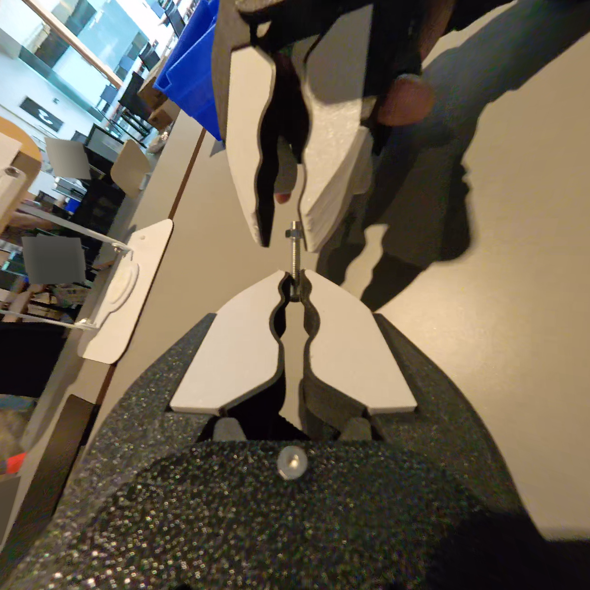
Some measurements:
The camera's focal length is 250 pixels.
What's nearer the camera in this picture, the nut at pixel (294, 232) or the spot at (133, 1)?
Pretty sure it's the nut at pixel (294, 232).
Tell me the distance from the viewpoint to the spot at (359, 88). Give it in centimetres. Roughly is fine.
I'd estimate 10 cm.
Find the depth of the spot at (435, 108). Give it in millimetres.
Estimated at 196 mm.
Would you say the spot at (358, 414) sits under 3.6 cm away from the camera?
nope
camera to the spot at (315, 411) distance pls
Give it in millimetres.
Roughly 75 mm.
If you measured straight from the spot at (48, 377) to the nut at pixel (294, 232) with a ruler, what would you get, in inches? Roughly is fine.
It comes to 107 in.
